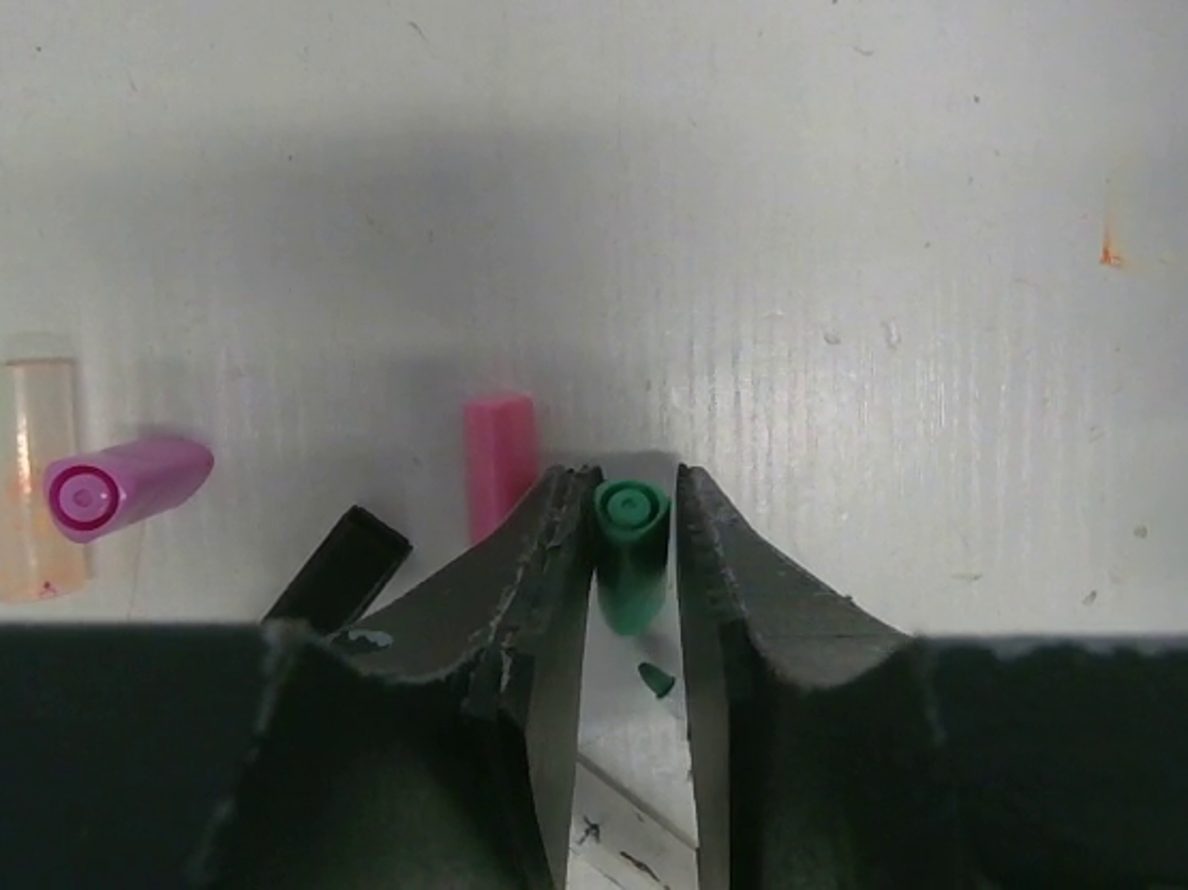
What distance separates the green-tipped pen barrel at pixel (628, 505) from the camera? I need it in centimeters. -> 13 centimeters
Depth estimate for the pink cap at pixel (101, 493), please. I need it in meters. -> 0.12 meters
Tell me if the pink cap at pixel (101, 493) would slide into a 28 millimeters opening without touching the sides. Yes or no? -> Yes
